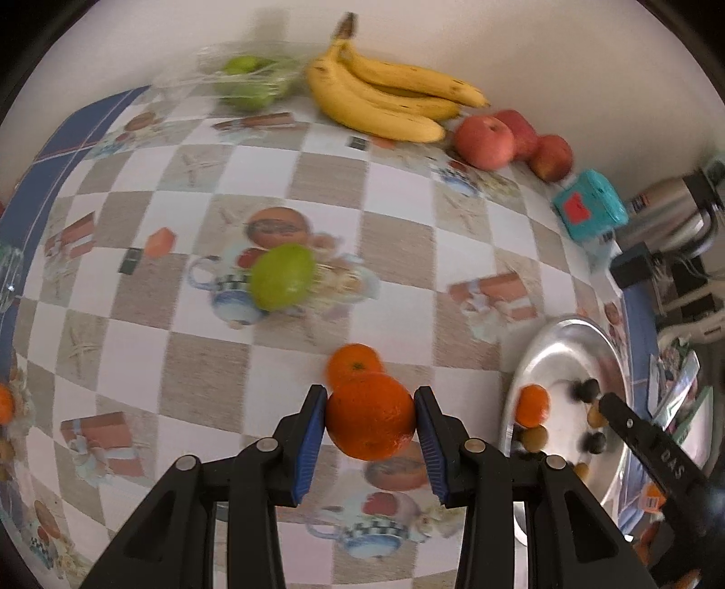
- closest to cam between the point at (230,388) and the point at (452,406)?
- The point at (230,388) is in front.
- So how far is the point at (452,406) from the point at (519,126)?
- Somewhere around 36.1 centimetres.
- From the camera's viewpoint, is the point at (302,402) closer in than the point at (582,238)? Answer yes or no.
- yes
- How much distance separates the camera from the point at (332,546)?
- 15.1 centimetres.
